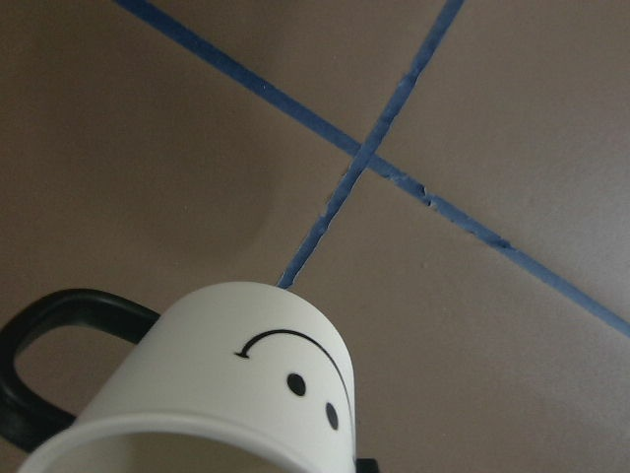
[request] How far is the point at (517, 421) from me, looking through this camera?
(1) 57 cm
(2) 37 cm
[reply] (2)
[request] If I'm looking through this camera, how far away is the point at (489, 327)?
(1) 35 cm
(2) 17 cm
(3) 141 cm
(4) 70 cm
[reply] (1)
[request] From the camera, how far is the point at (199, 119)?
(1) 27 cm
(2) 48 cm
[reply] (1)
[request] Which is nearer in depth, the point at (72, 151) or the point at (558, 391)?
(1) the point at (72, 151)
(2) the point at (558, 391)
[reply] (1)
